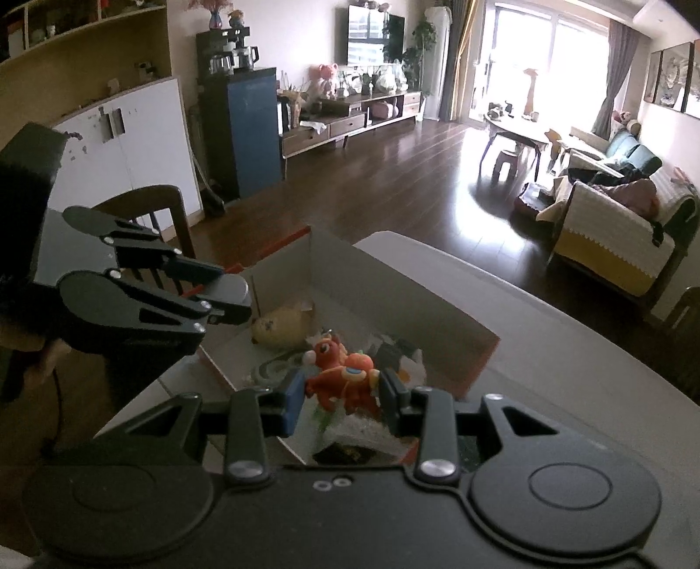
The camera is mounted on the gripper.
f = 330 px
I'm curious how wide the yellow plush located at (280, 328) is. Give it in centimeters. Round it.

5 centimeters.

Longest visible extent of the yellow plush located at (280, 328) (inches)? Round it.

3 inches.

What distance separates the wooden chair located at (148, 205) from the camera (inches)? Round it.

29 inches.

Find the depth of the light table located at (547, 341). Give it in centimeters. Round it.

43 centimeters.

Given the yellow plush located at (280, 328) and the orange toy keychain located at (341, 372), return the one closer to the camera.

The orange toy keychain.

